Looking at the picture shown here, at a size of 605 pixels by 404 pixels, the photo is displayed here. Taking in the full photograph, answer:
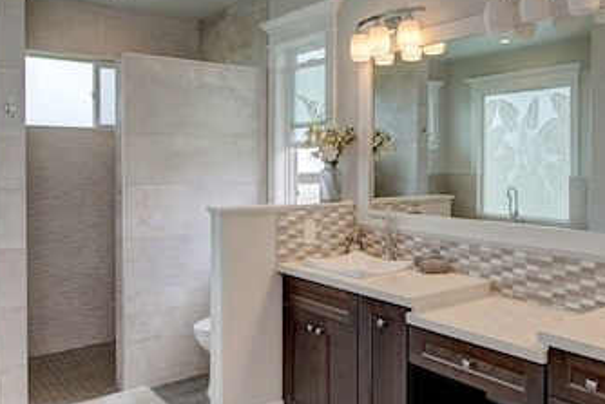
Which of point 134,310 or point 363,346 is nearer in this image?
point 363,346

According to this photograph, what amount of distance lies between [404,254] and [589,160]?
1.12m

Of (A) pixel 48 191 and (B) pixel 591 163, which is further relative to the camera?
(A) pixel 48 191

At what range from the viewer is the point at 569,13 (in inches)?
84.0

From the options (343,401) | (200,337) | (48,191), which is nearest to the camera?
(343,401)

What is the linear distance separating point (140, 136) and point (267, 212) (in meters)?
1.12

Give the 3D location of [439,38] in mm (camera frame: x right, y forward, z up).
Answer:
(688, 2725, 820)

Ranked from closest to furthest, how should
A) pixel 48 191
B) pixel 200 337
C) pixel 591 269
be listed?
pixel 591 269, pixel 200 337, pixel 48 191

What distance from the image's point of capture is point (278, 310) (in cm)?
307

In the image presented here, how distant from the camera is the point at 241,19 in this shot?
4.30 m

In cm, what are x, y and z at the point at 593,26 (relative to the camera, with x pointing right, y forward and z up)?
(116, 214, 70)

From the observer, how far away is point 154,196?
3.65 m

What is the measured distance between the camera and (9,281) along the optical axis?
10.3 feet

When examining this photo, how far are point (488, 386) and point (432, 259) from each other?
0.90 metres

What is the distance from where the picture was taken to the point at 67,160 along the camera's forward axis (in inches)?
170

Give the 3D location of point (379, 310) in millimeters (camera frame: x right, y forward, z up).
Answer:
(339, 2443, -469)

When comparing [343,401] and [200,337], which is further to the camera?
[200,337]

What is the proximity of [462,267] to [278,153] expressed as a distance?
176 centimetres

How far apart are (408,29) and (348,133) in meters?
0.73

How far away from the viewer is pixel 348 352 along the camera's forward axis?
2.63m

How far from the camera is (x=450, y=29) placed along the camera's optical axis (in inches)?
105

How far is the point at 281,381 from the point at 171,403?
2.60 ft

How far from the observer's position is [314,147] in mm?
3519
